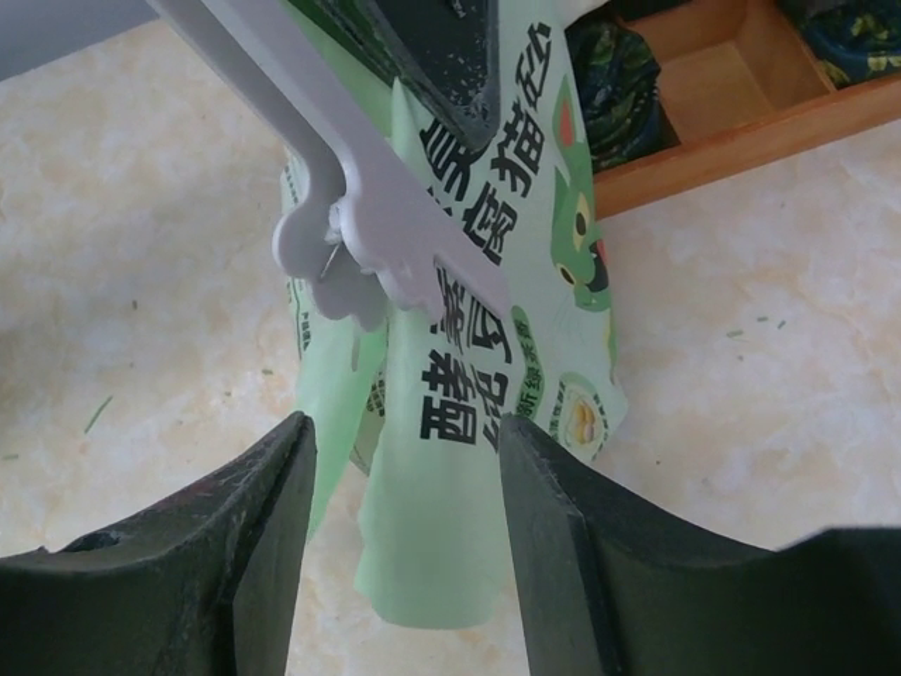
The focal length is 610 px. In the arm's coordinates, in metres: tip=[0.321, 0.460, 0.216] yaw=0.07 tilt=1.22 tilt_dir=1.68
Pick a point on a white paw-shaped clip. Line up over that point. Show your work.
White paw-shaped clip: pixel (359, 247)
Where the gripper would land: (416, 433)
Offset right in the image ≈ -0.007 m
Offset up in the image ≈ 0.028 m
Image right, in the arm's axes = (cos(yaw), sin(yaw)) = (cos(0.07), sin(0.07)) = (0.998, 0.070)
Image up, in the arm's axes = (-sin(yaw), cos(yaw)) = (-0.070, 0.998)
Move = offset right × image right + offset up × image up = -0.007 × (0.998, 0.070) + 0.028 × (-0.070, 0.998) = (-0.009, 0.027) m
Goal = tip + move = (0.321, 0.460) + (-0.009, 0.027) = (0.312, 0.487) m
Distance to move = √((-0.009)² + 0.027²) = 0.028 m
Lined up already (within 0.02 m)? 0.028 ≥ 0.02, so no
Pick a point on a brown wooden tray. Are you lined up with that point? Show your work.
Brown wooden tray: pixel (748, 99)
Where the gripper would land: (416, 433)
Offset right in the image ≈ 0.186 m
Offset up in the image ≈ 0.240 m
Image right, in the arm's axes = (cos(yaw), sin(yaw)) = (cos(0.07), sin(0.07)) = (0.998, 0.070)
Image up, in the arm's axes = (-sin(yaw), cos(yaw)) = (-0.070, 0.998)
Move = offset right × image right + offset up × image up = 0.186 × (0.998, 0.070) + 0.240 × (-0.070, 0.998) = (0.169, 0.253) m
Goal = tip + move = (0.321, 0.460) + (0.169, 0.253) = (0.490, 0.713) m
Distance to move = √(0.169² + 0.253²) = 0.304 m
Lined up (within 0.02 m)? 0.304 ≥ 0.02, so no
